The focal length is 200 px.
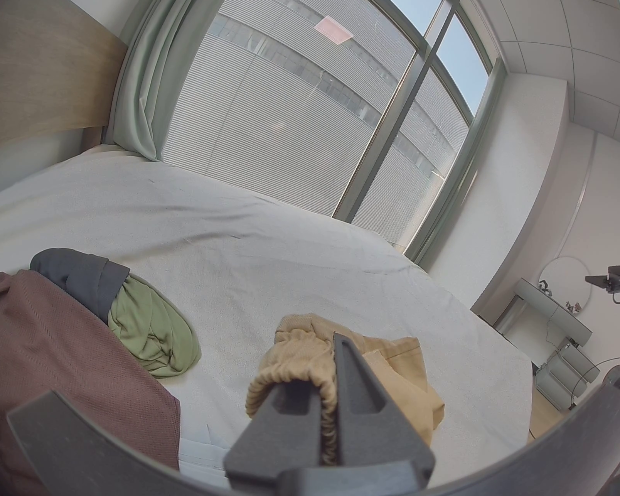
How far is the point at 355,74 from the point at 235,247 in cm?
139.8

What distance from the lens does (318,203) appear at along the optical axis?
1484 mm

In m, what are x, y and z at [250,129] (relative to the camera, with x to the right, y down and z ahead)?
(-0.361, -0.687, 1.033)

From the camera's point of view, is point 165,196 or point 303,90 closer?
point 165,196

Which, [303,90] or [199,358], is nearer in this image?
[199,358]

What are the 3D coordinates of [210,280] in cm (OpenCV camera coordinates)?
(-19.0, 6.3, 36.0)

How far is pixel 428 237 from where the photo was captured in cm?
188.9

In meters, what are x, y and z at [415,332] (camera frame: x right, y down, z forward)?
(0.293, 0.243, 0.499)

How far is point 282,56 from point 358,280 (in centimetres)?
128.1

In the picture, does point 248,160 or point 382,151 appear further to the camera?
point 382,151

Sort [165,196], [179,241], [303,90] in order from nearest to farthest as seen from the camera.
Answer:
[179,241]
[165,196]
[303,90]

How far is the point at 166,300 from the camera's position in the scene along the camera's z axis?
25.2 centimetres

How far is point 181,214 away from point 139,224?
14.1cm

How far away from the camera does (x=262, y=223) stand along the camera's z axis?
2.413 feet

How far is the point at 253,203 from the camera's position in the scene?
0.888 meters

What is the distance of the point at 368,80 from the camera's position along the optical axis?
110.7cm

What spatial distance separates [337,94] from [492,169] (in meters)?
1.741

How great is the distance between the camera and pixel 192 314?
28.1 centimetres

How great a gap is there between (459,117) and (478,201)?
36.65 inches

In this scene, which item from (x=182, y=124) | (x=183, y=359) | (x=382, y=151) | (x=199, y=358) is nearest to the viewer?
(x=183, y=359)

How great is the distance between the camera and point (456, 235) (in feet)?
5.731

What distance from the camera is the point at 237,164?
3.641 feet

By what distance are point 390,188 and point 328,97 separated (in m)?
0.890
